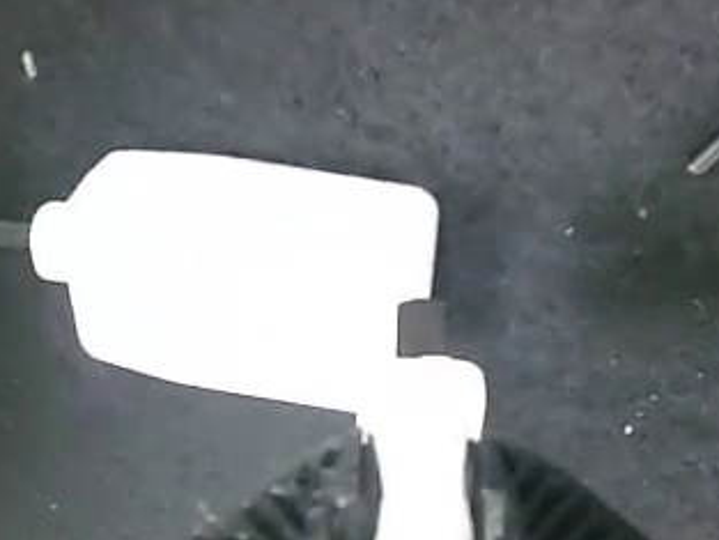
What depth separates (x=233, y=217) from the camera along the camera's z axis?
149mm

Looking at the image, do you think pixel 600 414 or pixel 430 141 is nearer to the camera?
pixel 430 141

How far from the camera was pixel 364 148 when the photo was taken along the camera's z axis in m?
0.149

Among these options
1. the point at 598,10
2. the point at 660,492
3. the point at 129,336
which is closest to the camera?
the point at 598,10

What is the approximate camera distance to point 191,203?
0.150 meters

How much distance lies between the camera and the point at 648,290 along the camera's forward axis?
6.10 inches

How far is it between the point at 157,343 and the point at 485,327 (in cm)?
5.0

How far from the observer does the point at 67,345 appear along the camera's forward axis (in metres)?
0.179

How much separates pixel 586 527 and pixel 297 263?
2.25 inches

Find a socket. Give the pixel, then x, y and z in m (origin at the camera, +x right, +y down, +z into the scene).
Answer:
(233, 272), at (-0.017, 0.000, 0.148)

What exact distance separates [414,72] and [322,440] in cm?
7.1

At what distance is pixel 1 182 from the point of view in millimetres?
162

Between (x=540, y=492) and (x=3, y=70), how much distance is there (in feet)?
0.305

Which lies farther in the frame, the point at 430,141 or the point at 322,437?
the point at 322,437

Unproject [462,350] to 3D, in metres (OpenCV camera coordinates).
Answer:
(0.017, 0.013, 0.167)

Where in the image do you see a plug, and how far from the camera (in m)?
(421, 449), 0.127 m

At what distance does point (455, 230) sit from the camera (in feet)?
0.507

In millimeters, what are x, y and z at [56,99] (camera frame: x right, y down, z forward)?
(-41, -23, 153)

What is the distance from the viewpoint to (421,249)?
0.147 meters
